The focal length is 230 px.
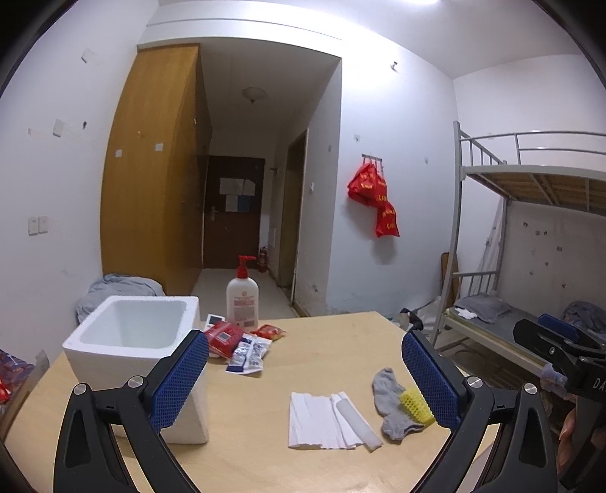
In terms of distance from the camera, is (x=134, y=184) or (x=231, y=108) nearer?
(x=134, y=184)

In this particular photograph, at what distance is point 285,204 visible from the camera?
317.0 centimetres

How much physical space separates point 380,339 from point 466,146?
8.283 ft

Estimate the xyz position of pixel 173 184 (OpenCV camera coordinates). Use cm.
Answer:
(-108.5, -66.0, 163.7)

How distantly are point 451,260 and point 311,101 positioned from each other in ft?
7.30

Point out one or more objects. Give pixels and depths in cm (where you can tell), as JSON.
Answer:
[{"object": "folded white foam sheet", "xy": [326, 421], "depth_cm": 30.4}, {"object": "grey sock", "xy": [390, 398], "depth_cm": 35.2}, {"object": "yellow foam net", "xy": [415, 404]}, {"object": "white foam box", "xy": [136, 341], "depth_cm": 32.0}, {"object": "pump bottle", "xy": [242, 296], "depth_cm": 55.0}]

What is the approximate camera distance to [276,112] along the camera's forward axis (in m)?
2.87

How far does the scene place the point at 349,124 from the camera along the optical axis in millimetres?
1635

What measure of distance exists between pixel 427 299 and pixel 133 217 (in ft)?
9.44

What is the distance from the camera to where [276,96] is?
7.825 feet

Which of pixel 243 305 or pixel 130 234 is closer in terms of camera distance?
pixel 243 305

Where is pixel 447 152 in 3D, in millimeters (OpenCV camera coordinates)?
(1585, -1236, 2018)

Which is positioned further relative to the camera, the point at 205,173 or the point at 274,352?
the point at 205,173

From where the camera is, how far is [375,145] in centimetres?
174.3

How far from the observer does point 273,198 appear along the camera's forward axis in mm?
3946

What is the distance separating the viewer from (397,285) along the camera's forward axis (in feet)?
6.93

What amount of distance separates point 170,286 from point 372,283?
1754 millimetres

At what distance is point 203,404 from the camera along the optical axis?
268 millimetres
